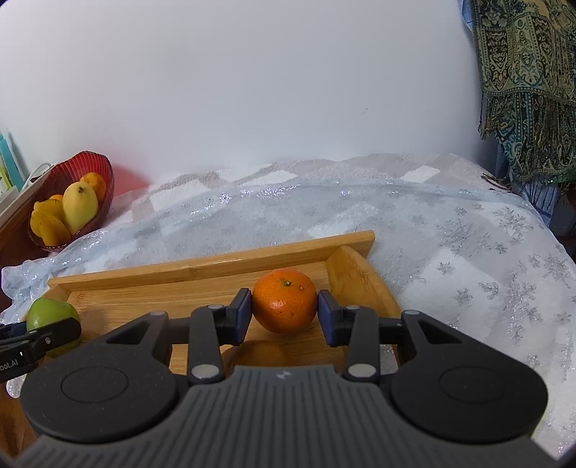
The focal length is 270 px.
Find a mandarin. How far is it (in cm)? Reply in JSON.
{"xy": [284, 306], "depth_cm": 13.2}
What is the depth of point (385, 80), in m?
0.389
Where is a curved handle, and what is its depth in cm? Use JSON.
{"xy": [360, 280], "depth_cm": 17.3}
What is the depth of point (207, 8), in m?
0.316
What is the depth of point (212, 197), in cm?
36.3
